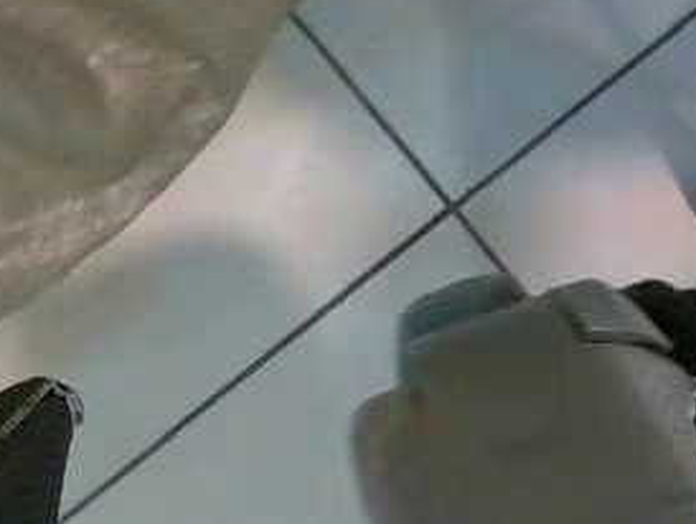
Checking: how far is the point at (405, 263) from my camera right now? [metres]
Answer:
0.49 metres.
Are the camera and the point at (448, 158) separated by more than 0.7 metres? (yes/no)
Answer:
no
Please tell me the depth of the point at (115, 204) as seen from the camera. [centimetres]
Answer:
Close to 36 centimetres.
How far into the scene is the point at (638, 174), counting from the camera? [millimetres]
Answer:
Roughly 486 millimetres from the viewpoint.
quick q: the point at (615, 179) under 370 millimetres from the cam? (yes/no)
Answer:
no
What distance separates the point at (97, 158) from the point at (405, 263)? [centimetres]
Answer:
Approximately 19 centimetres.
